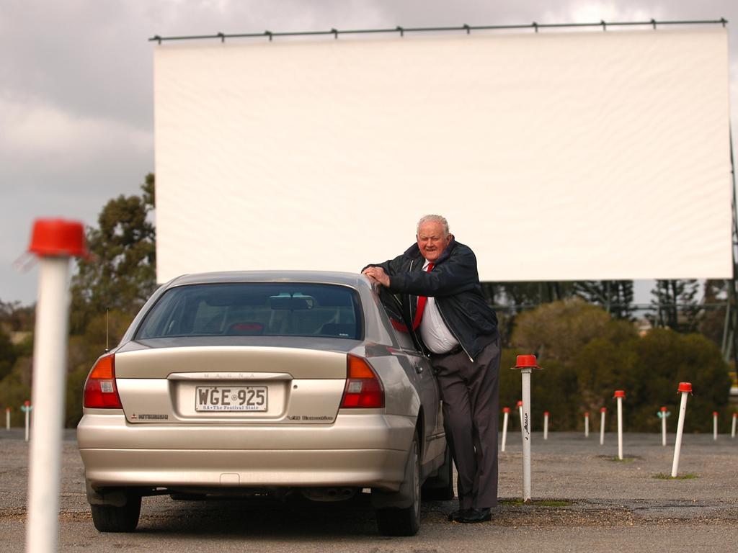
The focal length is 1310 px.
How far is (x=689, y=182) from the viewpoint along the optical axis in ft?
126

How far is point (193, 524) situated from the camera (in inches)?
277

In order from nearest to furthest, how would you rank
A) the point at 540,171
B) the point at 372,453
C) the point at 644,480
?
the point at 372,453
the point at 644,480
the point at 540,171

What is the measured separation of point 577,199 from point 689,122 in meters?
4.08

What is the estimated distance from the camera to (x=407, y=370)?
6.62 m

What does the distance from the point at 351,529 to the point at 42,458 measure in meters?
4.44

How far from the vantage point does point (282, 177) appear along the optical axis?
3891cm

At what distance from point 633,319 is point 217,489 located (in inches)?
1489

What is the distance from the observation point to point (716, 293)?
42.6m

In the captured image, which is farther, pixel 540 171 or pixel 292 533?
pixel 540 171

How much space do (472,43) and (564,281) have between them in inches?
327

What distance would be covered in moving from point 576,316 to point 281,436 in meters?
35.5

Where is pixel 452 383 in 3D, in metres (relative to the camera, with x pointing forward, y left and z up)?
(7.49, -0.48, -0.61)

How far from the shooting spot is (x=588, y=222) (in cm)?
3806

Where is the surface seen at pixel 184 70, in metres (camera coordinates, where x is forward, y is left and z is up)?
(39.62, 5.56, 6.21)

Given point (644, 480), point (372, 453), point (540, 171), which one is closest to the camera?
point (372, 453)

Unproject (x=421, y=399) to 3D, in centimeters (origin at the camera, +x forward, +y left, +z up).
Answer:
(669, -27, -63)

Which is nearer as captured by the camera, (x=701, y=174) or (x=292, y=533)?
(x=292, y=533)

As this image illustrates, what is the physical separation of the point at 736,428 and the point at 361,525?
1254 inches

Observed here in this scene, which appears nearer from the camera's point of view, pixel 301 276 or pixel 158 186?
pixel 301 276

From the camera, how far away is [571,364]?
3997cm

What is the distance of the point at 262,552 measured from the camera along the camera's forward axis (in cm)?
588

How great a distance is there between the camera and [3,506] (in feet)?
25.9
